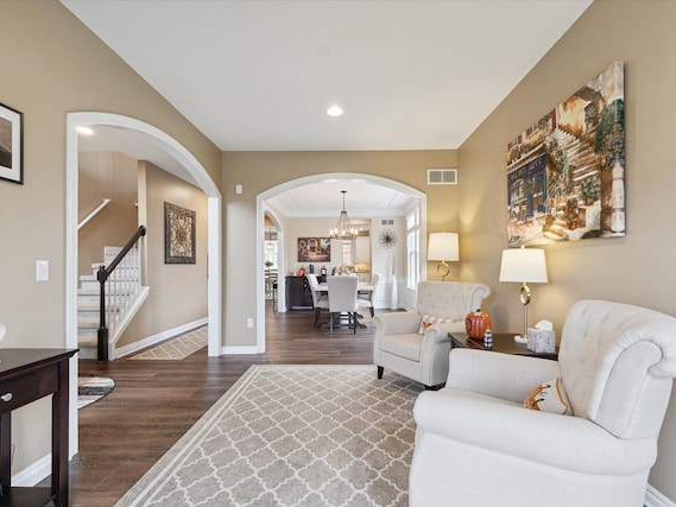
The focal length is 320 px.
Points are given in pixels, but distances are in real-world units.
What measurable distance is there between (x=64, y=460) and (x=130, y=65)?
2.72 metres

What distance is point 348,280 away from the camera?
17.8 feet

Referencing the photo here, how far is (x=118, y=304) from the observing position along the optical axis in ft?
14.7

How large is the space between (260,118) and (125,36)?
1372mm

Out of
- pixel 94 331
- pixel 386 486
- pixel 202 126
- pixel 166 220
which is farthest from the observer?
pixel 166 220

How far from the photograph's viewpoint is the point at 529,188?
253 centimetres

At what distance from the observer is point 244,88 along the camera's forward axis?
2.93 m

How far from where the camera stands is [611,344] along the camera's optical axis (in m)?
1.17

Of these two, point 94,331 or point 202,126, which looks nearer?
point 202,126

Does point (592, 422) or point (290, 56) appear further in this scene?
point (290, 56)

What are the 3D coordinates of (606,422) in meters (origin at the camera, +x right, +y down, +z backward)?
(0.95, 0.60, -1.12)

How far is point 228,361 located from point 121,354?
154cm

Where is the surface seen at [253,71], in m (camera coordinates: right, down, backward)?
(-0.69, -1.49, -2.67)

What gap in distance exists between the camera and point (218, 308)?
14.1ft

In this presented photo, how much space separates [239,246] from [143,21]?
2733 millimetres

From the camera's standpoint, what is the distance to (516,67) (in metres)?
2.56

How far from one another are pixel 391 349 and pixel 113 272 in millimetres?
3854

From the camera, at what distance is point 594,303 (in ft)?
5.24

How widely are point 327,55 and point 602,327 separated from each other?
96.3 inches

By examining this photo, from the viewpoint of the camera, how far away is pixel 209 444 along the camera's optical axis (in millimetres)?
2229

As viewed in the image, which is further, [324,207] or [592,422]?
[324,207]

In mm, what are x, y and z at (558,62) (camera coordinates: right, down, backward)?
(1556, -1344, -2233)

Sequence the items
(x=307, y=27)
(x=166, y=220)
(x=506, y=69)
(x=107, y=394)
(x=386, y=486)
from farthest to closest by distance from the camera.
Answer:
(x=166, y=220)
(x=107, y=394)
(x=506, y=69)
(x=307, y=27)
(x=386, y=486)
